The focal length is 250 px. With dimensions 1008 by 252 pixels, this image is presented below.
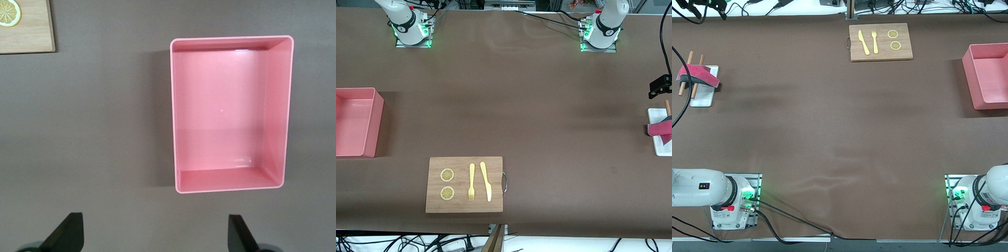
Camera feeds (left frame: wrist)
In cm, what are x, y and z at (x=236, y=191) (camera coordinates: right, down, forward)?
(18.0, 17.4, 64.4)

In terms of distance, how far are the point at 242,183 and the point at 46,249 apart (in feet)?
1.63

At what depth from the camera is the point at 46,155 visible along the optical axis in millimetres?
614

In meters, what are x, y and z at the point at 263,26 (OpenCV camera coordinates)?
(0.217, -0.227, 0.557)

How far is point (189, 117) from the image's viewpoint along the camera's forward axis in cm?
59.9

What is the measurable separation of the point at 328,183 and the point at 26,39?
820mm

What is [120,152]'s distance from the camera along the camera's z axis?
0.62 meters

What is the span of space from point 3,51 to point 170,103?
1.274ft

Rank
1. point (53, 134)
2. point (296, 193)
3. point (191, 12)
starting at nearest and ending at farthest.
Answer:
point (191, 12) < point (53, 134) < point (296, 193)

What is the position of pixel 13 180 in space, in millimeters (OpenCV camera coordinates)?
(-391, 139, 627)

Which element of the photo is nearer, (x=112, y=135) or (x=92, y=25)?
(x=92, y=25)

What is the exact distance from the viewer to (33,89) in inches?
22.80

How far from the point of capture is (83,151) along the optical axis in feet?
2.01

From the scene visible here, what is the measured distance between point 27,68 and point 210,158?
0.48 metres

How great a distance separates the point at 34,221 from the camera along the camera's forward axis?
0.65 metres

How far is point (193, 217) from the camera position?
2.162 ft

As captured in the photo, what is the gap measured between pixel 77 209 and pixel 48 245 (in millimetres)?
586

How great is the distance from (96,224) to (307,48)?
27.15 inches

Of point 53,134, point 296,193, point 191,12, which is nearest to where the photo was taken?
point 191,12

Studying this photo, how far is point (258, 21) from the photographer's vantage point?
21.84 inches

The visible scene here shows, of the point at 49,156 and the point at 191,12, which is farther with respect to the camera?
the point at 49,156

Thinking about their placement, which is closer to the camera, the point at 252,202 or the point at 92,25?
the point at 92,25

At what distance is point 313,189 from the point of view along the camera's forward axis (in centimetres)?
64.7
